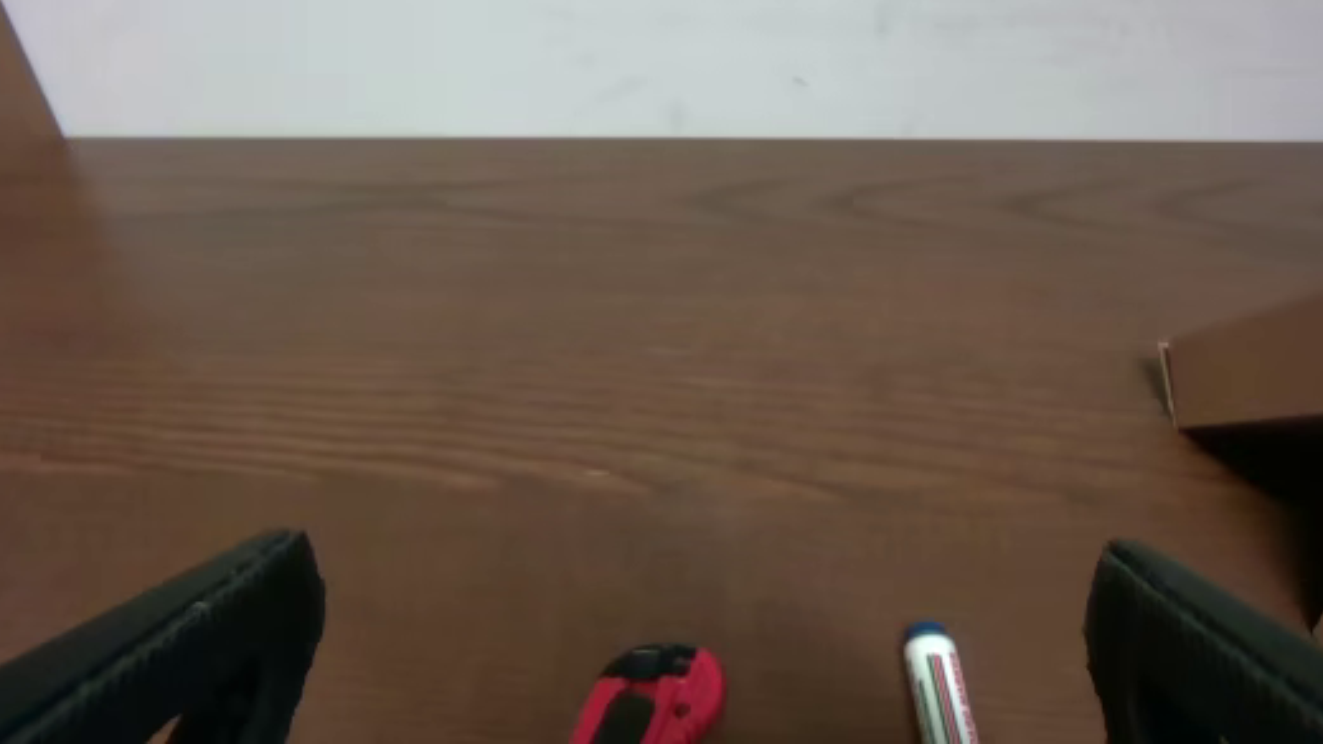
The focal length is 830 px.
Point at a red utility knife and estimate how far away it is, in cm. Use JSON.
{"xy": [653, 704], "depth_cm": 24.0}
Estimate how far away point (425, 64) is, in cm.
58.5
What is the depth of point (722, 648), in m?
0.267
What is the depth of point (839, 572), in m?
0.291
